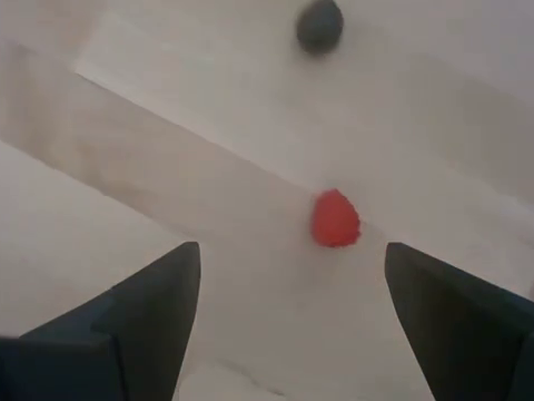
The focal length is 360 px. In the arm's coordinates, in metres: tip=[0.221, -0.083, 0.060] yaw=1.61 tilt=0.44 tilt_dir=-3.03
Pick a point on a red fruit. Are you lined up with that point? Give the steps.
Red fruit: pixel (335, 218)
Where the gripper would land: (292, 249)
Error right in the image ≈ 0.020 m
Error up in the image ≈ 0.015 m
Image right, in the arm's axes = (cos(yaw), sin(yaw)) = (cos(1.61), sin(1.61)) = (-0.039, 0.999)
Image up, in the arm's axes = (-sin(yaw), cos(yaw)) = (-0.999, -0.039)
Move = error right · image right + error up · image up = 0.020 · (-0.039, 0.999) + 0.015 · (-0.999, -0.039) = (-0.016, 0.019) m
Target = tip + move = (0.221, -0.083) + (-0.016, 0.019) = (0.205, -0.064) m
Distance to move = √((-0.016)² + 0.019²) = 0.025 m
Lined up (within 0.02 m)? 0.025 ≥ 0.02, so no
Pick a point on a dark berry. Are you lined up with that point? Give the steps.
Dark berry: pixel (318, 26)
Where the gripper would land: (292, 249)
Error right in the image ≈ 0.012 m
Error up in the image ≈ 0.113 m
Image right, in the arm's axes = (cos(yaw), sin(yaw)) = (cos(1.61), sin(1.61)) = (-0.039, 0.999)
Image up, in the arm's axes = (-sin(yaw), cos(yaw)) = (-0.999, -0.039)
Move = error right · image right + error up · image up = 0.012 · (-0.039, 0.999) + 0.113 · (-0.999, -0.039) = (-0.113, 0.008) m
Target = tip + move = (0.221, -0.083) + (-0.113, 0.008) = (0.108, -0.075) m
Distance to move = √((-0.113)² + 0.008²) = 0.113 m
Lined up (within 0.02 m)? 0.113 ≥ 0.02, so no
